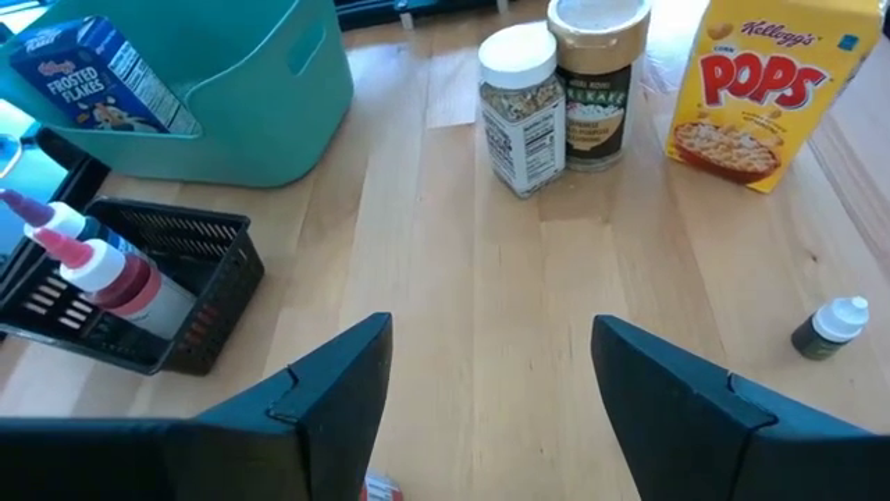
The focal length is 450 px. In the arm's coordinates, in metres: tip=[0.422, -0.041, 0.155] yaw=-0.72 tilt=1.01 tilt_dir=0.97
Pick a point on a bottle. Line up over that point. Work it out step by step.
Bottle: pixel (125, 285)
Spot straight below the gripper: (523, 474)
Offset right in the image ≈ -0.218 m
Offset up in the image ≈ 0.091 m
Image right, in the arm's axes = (cos(yaw), sin(yaw)) = (cos(-0.72), sin(-0.72)) = (0.752, -0.659)
Image up, in the arm's axes = (-sin(yaw), cos(yaw)) = (0.659, 0.752)
Move = offset right · image right + offset up · image up = -0.218 · (0.752, -0.659) + 0.091 · (0.659, 0.752) = (-0.104, 0.212) m
Target = tip + move = (0.422, -0.041) + (-0.104, 0.212) = (0.318, 0.171) m
Distance to move = √((-0.104)² + 0.212²) = 0.236 m
Lined up to begin with (within 0.02 m)? 0.236 ≥ 0.02, so no
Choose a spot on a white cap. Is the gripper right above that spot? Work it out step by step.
White cap: pixel (518, 53)
Spot straight below the gripper: (523, 474)
Offset right in the image ≈ 0.021 m
Offset up in the image ≈ 0.198 m
Image right, in the arm's axes = (cos(yaw), sin(yaw)) = (cos(-0.72), sin(-0.72)) = (0.752, -0.659)
Image up, in the arm's axes = (-sin(yaw), cos(yaw)) = (0.659, 0.752)
Move = offset right · image right + offset up · image up = 0.021 · (0.752, -0.659) + 0.198 · (0.659, 0.752) = (0.146, 0.135) m
Target = tip + move = (0.422, -0.041) + (0.146, 0.135) = (0.568, 0.094) m
Distance to move = √(0.146² + 0.135²) = 0.199 m
Lined up (within 0.02 m)? 0.199 ≥ 0.02, so no
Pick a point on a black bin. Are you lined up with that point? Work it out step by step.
Black bin: pixel (196, 242)
Spot straight below the gripper: (523, 474)
Offset right in the image ≈ -0.233 m
Offset up in the image ≈ 0.164 m
Image right, in the arm's axes = (cos(yaw), sin(yaw)) = (cos(-0.72), sin(-0.72)) = (0.752, -0.659)
Image up, in the arm's axes = (-sin(yaw), cos(yaw)) = (0.659, 0.752)
Move = offset right · image right + offset up · image up = -0.233 · (0.752, -0.659) + 0.164 · (0.659, 0.752) = (-0.067, 0.277) m
Target = tip + move = (0.422, -0.041) + (-0.067, 0.277) = (0.355, 0.236) m
Distance to move = √((-0.067)² + 0.277²) = 0.285 m
Lined up (within 0.02 m)? 0.285 ≥ 0.02, so no
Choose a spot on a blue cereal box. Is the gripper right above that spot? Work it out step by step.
Blue cereal box: pixel (75, 57)
Spot straight below the gripper: (523, 474)
Offset right in the image ≈ -0.313 m
Offset up in the image ≈ 0.280 m
Image right, in the arm's axes = (cos(yaw), sin(yaw)) = (cos(-0.72), sin(-0.72)) = (0.752, -0.659)
Image up, in the arm's axes = (-sin(yaw), cos(yaw)) = (0.659, 0.752)
Move = offset right · image right + offset up · image up = -0.313 · (0.752, -0.659) + 0.280 · (0.659, 0.752) = (-0.051, 0.417) m
Target = tip + move = (0.422, -0.041) + (-0.051, 0.417) = (0.371, 0.376) m
Distance to move = √((-0.051)² + 0.417²) = 0.420 m
Lined up (within 0.02 m)? 0.420 ≥ 0.02, so no
